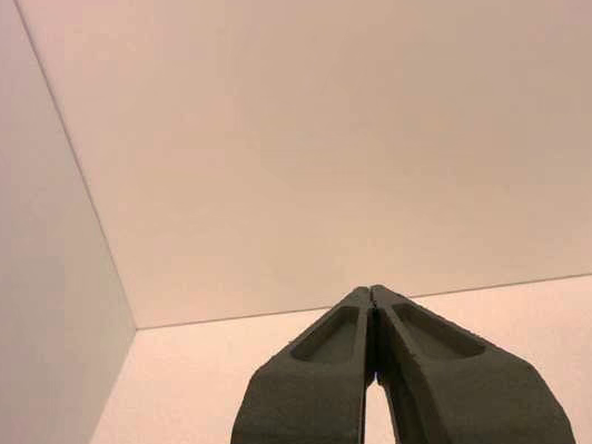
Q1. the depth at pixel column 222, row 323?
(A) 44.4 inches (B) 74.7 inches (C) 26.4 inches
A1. (C) 26.4 inches

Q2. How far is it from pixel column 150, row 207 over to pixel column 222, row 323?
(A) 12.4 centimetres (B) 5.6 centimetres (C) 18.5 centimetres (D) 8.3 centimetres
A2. (C) 18.5 centimetres

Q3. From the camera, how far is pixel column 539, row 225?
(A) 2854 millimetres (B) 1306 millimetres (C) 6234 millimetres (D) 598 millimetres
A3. (D) 598 millimetres

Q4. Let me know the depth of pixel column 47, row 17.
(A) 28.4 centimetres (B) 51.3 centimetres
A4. (B) 51.3 centimetres

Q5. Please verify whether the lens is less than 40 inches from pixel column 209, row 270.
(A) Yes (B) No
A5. (A) Yes

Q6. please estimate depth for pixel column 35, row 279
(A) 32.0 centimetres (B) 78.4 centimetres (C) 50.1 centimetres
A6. (C) 50.1 centimetres

